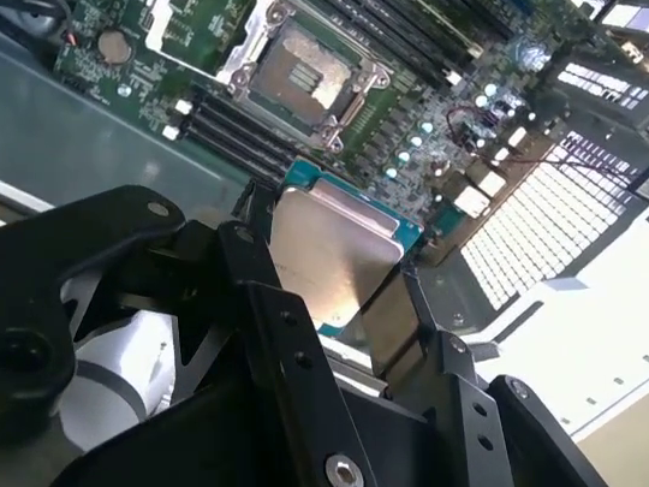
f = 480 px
The estimated depth of the point at [321, 229] from the camera is 13.8 cm.
The estimated depth of the point at [545, 4] from the camera is 28.4 cm.
The estimated depth of the point at [191, 85] from the camera is 32.6 cm.
The estimated depth of the point at [186, 302] from the camera is 10.3 cm.
The estimated depth of the point at [492, 35] from the camera is 32.3 cm.
